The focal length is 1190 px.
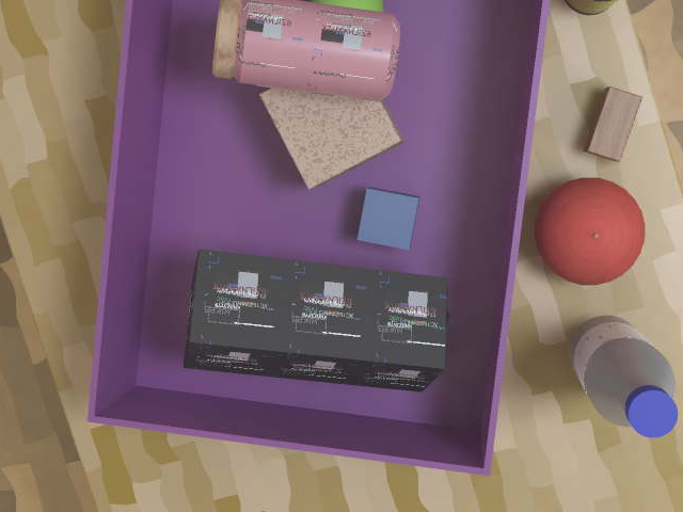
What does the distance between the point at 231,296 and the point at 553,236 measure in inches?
9.68

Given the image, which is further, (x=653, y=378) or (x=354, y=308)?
(x=354, y=308)

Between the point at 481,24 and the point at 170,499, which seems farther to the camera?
the point at 170,499

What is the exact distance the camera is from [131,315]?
0.962 metres

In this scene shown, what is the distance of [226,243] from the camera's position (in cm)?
98.6

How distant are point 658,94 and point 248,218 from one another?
77.7cm

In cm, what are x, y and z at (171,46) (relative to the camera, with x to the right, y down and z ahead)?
(-13.9, -17.2, 97.6)

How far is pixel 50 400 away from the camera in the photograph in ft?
5.489

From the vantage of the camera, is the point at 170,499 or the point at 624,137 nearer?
the point at 624,137

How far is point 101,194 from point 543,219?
0.365m

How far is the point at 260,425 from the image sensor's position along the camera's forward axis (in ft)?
3.011

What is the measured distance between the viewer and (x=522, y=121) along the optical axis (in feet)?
2.981

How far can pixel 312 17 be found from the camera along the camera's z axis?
823mm

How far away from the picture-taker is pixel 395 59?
32.64 inches

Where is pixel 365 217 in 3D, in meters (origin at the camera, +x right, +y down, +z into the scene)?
(0.019, -0.030, 0.932)

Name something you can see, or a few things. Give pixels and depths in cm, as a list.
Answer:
- bottle (624,376): 79.3 cm
- jar (307,47): 81.9 cm
- block (388,218): 93.1 cm

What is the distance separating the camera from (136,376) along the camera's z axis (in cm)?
100.0

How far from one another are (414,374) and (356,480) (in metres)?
0.157
